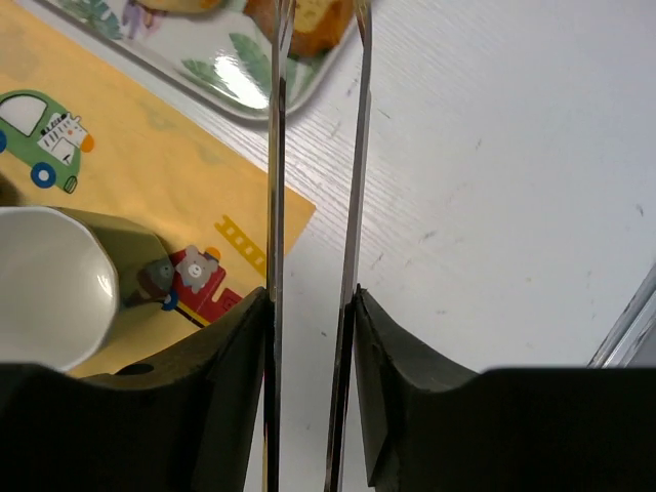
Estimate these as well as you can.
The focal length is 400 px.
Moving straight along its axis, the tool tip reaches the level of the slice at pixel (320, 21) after 8.0 inches.
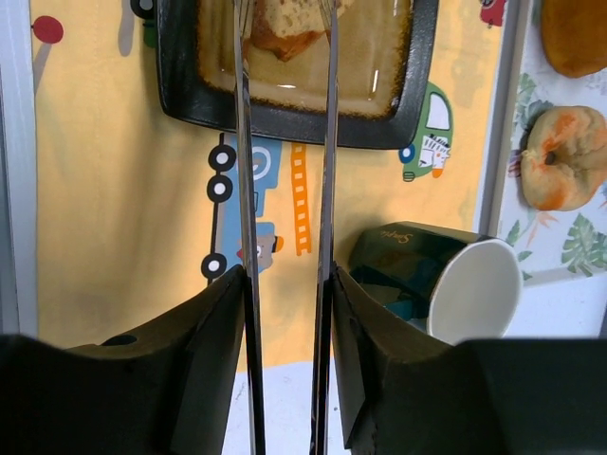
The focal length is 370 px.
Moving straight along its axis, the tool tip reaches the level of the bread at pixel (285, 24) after 6.4 inches.
